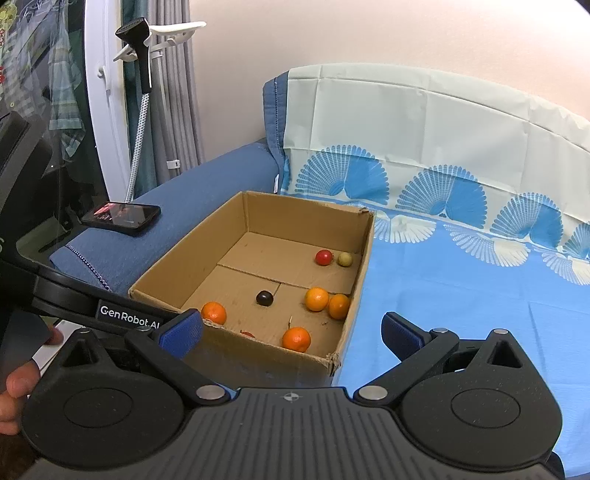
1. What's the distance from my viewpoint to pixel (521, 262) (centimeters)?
53.4 cm
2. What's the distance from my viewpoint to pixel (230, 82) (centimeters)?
93.1 cm
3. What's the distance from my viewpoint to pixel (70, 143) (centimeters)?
103.8 cm
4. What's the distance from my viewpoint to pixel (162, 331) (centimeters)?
9.6 cm
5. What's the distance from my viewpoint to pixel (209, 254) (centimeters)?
50.3 cm
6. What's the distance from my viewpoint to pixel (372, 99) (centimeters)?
65.1 cm
